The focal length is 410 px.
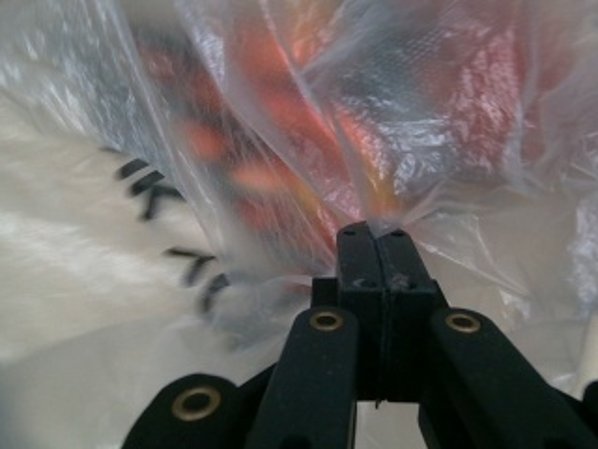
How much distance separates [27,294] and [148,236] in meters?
0.056

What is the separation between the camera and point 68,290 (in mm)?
190

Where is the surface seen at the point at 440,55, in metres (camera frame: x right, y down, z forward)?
(0.070, -0.084, 0.197)

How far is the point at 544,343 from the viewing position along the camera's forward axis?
0.650 feet

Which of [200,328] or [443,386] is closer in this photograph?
[443,386]

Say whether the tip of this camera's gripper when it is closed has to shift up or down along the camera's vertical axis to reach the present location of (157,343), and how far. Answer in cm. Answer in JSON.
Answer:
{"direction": "down", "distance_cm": 4.6}

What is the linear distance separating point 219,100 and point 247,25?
3.7 centimetres

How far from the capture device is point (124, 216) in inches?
8.10

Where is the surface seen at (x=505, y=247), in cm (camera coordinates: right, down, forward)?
(10.8, 1.2, 20.4)

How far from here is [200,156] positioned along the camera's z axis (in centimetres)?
19.9

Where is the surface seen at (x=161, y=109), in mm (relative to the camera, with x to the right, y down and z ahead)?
(-65, -55, 200)

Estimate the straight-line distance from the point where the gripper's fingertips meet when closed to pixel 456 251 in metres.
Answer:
0.108

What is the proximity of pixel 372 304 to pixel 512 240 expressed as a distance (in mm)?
157

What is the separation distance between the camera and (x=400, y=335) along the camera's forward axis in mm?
80

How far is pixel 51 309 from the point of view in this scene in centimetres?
18.6

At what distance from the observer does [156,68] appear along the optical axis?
0.654 ft

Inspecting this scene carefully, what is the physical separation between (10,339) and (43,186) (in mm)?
73

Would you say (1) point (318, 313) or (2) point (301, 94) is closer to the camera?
(1) point (318, 313)

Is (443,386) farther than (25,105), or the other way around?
(25,105)

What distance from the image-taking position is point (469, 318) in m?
0.074

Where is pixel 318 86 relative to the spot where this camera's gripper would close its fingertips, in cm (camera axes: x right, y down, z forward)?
(-0.8, -7.0, 7.7)

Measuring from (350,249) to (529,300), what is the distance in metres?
0.148

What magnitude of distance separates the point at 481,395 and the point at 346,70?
0.542ft

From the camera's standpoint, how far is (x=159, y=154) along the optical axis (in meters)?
0.204

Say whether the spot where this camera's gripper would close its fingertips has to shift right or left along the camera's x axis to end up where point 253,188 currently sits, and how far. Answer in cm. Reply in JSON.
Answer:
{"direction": "left", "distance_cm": 3.8}
